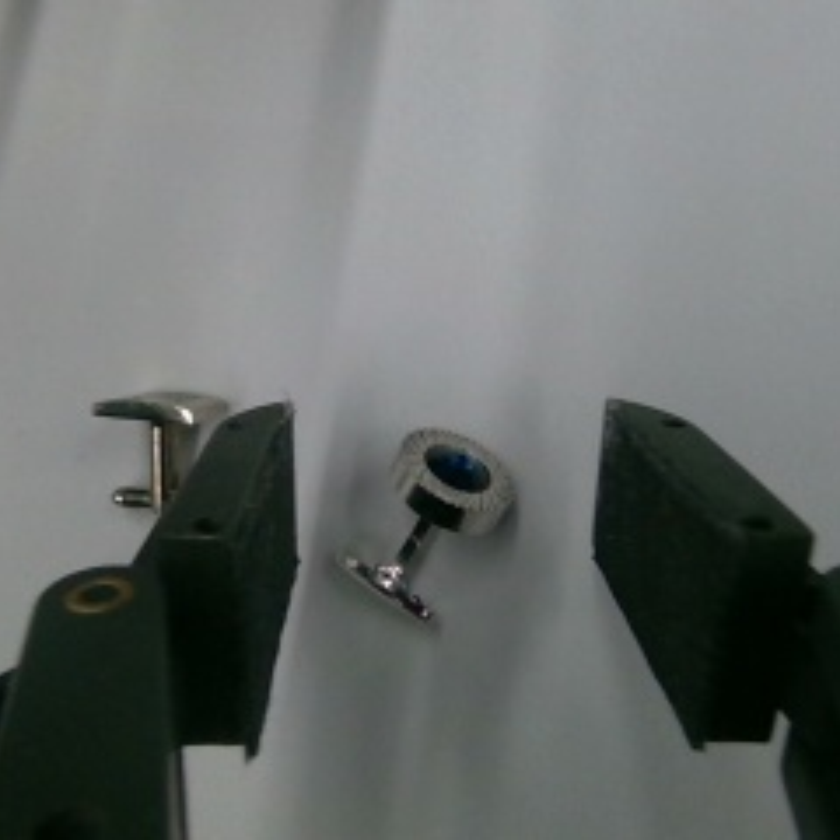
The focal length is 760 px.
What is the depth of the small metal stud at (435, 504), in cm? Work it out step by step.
Physical size ≈ 2.9 cm
Endpoints: (376, 594), (477, 442)
Size in pixels = √((477 - 376)² + (594 - 442)²) = 182 px
Distance = focal length · physical size / size in pixels = 760 · 2.9 / 182 = 12.1 cm
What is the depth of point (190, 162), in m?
0.139
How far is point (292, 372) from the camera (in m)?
0.131
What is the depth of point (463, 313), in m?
0.129
